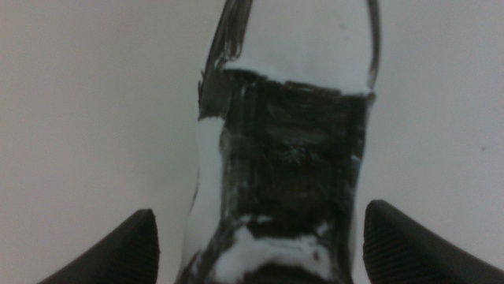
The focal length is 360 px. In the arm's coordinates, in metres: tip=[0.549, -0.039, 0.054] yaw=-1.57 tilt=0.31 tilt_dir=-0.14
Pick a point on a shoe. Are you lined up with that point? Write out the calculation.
Shoe: at (287, 150)
Where the gripper would land: (267, 229)
Error right in the image: about 0.004 m
Error up in the image: about 0.029 m
Image right, in the arm's axes = (cos(yaw), sin(yaw)) = (cos(-1.57), sin(-1.57)) = (0.001, -1.000)
Image up, in the arm's axes = (-sin(yaw), cos(yaw)) = (1.000, 0.001)
Move = error right * image right + error up * image up = 0.004 * (0.001, -1.000) + 0.029 * (1.000, 0.001) = (0.029, -0.004) m
New position = tip + move = (0.549, -0.039) + (0.029, -0.004) = (0.578, -0.043) m
Length of the move = sqrt(0.029^2 + (-0.004)^2) = 0.029 m
Lined up (within 0.02 m)? 0.029 >= 0.02, so no
